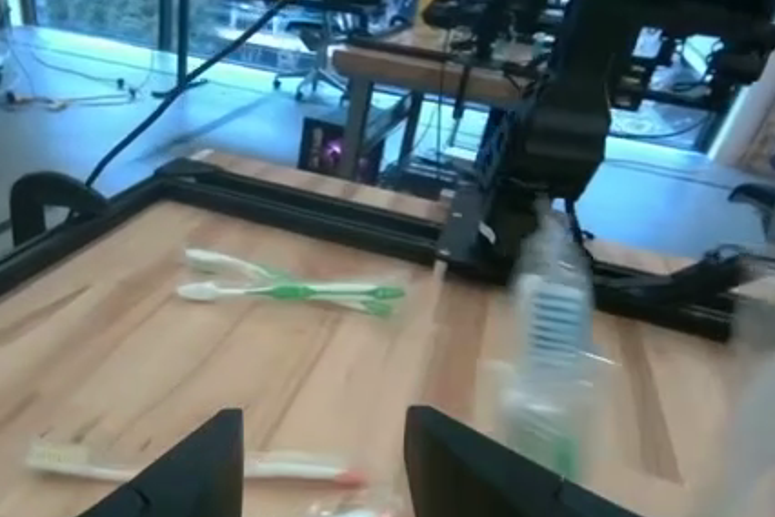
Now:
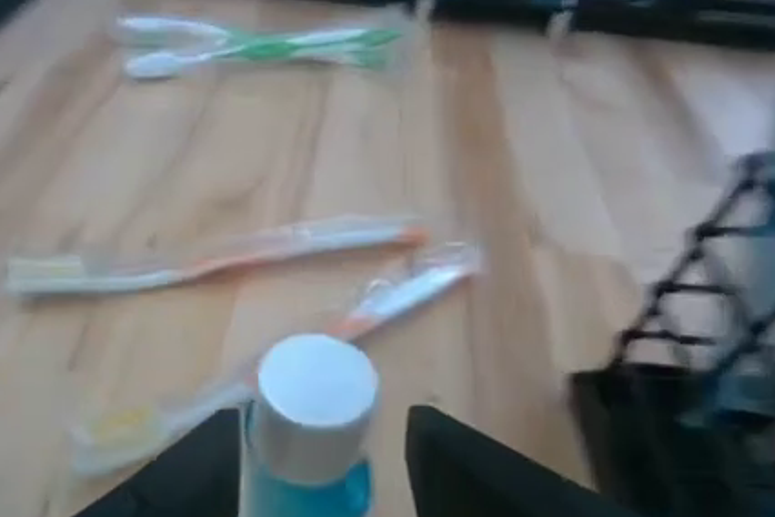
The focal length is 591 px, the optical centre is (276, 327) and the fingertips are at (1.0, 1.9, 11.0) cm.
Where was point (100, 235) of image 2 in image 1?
[111, 429]
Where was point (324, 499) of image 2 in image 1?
out of view
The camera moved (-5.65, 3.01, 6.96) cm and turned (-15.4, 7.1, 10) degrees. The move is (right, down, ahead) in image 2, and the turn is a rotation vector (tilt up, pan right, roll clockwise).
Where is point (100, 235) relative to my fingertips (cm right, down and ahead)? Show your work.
In image 1: (111, 429)
Lens distortion: small
Without the rotation = (111, 429) rotated by (15.4, -7.1, -10) degrees = (39, 305)
Shift in y = 305 − 235 = 70 px
Pixels from centre = 305 − 327 = -22 px
Depth = (focal length × move down − pixels from centre × move ahead) ÷ shift = (591 × 3.01 − (-22) × 6.96) ÷ 70 = (1778.91 − (-153.12)) ÷ 70 = 1932.03 ÷ 70 = 27.6 cm
Right of the camera = (x − centre x) × depth ÷ focal length = (100 − 276) × 27.6 ÷ 591 = -8.2 cm
Down from the camera = (y − centre y) × depth ÷ focal length = (235 − 327) × 27.6 ÷ 591 = -4.3 cm
Offset = (right, down, depth) − fingertips = (-8.2, -4.3, 27.6) − (1.0, 1.9, 11.0) = (-9.2, -6.2, 16.6) cm
Between the fingers? no
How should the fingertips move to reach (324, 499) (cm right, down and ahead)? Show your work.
In image 1: out of view, so can't triangulate
Estimated depth ≈ 11.5 cm
Right of the camera = (x − centre x) × depth ÷ focal length = (324 − 276) × 11.5 ÷ 591 = 0.9 cm
Down from the camera = (y − centre y) × depth ÷ focal length = (499 − 327) × 11.5 ÷ 591 = 3.3 cm
Offset = (right, down, depth) − fingertips = (0.9, 3.3, 11.5) − (1.0, 1.9, 11.0) = (-0.1, 1.4, 0.5) cm
Between the fingers? maybe
